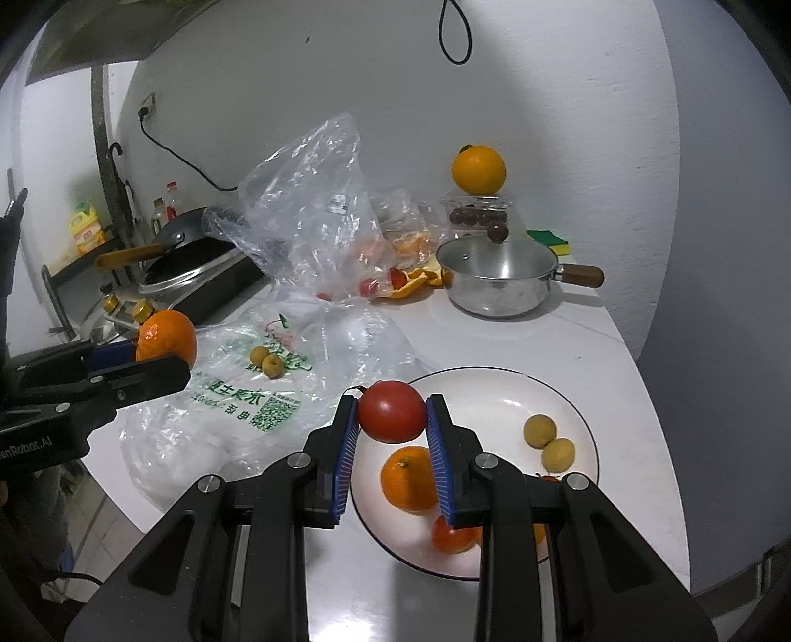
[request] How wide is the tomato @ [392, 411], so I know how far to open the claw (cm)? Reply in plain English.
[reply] Roughly 2.6 centimeters.
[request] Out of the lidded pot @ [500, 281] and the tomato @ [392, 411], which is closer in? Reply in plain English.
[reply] The tomato is nearer.
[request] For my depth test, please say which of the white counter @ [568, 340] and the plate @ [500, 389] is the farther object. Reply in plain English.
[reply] The white counter, it's more distant.
